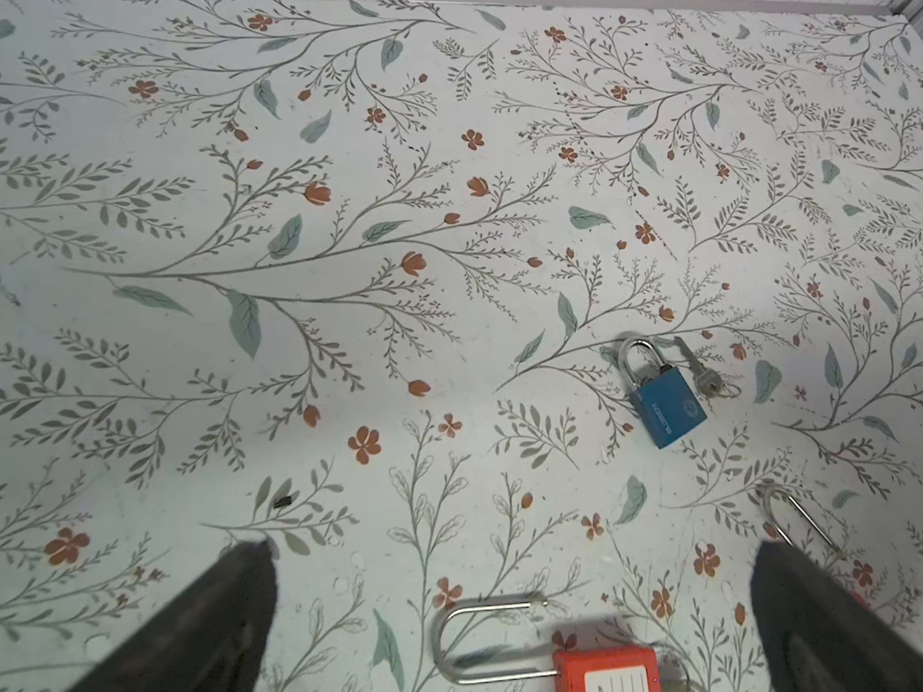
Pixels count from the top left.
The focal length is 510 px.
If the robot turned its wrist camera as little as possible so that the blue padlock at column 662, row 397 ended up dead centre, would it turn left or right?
Right.
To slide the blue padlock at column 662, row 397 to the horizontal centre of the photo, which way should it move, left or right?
Left.
